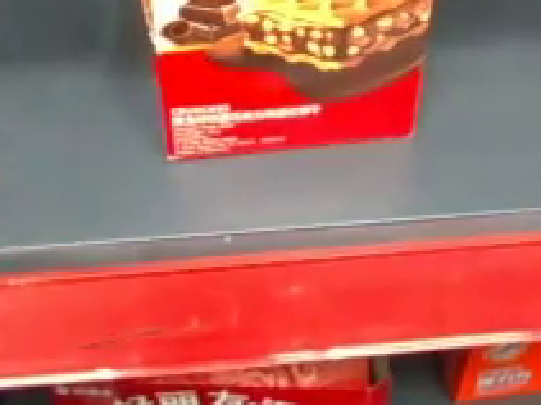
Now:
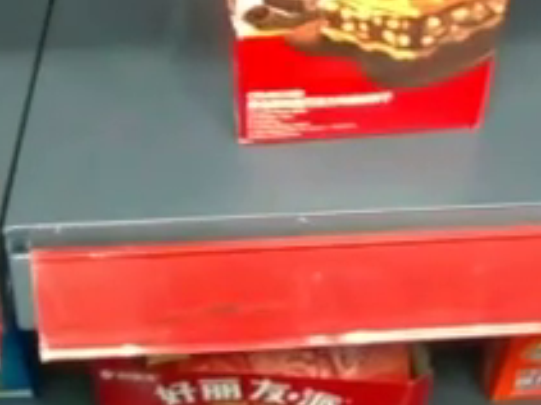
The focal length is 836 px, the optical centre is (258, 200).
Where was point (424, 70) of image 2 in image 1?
[352, 81]
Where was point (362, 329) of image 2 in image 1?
[303, 347]
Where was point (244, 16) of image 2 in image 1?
[163, 31]
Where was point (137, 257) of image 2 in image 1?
[59, 282]
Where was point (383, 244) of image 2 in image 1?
[313, 261]
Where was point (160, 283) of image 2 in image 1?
[84, 308]
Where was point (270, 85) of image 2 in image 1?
[194, 101]
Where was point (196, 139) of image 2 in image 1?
[123, 157]
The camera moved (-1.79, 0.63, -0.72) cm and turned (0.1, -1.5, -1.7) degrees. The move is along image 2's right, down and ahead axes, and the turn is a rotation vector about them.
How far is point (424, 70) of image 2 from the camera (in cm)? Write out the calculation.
Match in image 1: (352, 81)
Lens distortion: small
With the camera's turn undone = (352, 81) rotated by (-0.1, 1.5, 1.7) degrees = (378, 85)
Shift in x = 378 - 424 = -46 px
Pixels from centre = 378 - 258 = 120 px
Depth = (focal length * move right - pixels from centre * move ahead) / shift = (836 * (-1.79) - 120 * (-0.72)) / (-46) = (-1496.44 - (-86.4)) / (-46) = -1410.04 / (-46) = 30.7 cm
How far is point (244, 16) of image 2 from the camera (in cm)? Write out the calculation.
Match in image 1: (163, 31)
Lens distortion: small
With the camera's turn undone = (163, 31) rotated by (-0.1, 1.5, 1.7) degrees = (190, 31)
Shift in x = 190 - 244 = -54 px
Pixels from centre = 190 - 258 = -68 px
Depth = (focal length * move right - pixels from centre * move ahead) / shift = (836 * (-1.79) - (-68) * (-0.72)) / (-54) = (-1496.44 - 48.96) / (-54) = -1545.4 / (-54) = 28.6 cm
